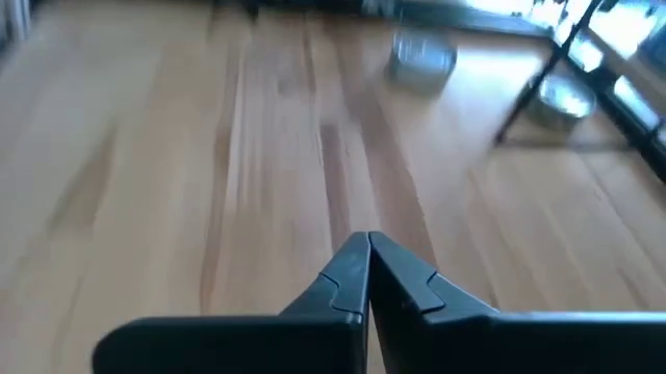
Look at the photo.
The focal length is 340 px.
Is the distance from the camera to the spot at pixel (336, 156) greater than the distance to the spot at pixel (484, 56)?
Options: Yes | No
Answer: No
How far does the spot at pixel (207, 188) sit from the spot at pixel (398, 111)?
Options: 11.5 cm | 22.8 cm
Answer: 22.8 cm
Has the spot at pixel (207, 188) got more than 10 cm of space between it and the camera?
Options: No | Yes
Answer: Yes
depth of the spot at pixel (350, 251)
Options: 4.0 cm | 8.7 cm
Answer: 8.7 cm
